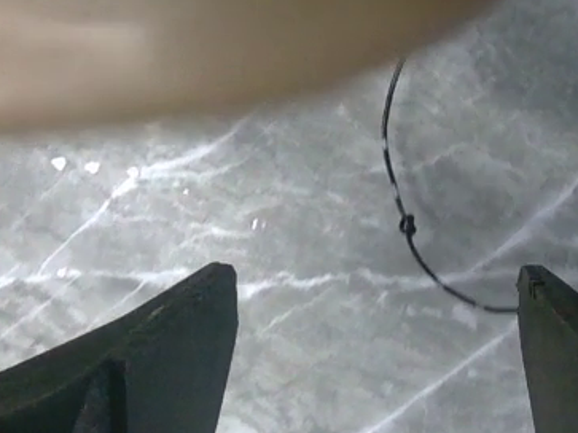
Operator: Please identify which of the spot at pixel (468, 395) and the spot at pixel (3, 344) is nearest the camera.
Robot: the spot at pixel (468, 395)
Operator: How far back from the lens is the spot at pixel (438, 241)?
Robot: approx. 19.8 cm
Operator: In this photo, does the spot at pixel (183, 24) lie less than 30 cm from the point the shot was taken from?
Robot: yes
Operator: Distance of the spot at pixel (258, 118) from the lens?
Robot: approx. 20.4 cm
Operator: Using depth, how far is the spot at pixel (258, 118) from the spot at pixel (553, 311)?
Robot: approx. 11.8 cm
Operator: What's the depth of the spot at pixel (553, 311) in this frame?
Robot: approx. 10.8 cm
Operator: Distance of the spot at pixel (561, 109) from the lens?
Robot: approx. 18.0 cm
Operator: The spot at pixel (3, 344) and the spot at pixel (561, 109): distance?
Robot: approx. 19.5 cm
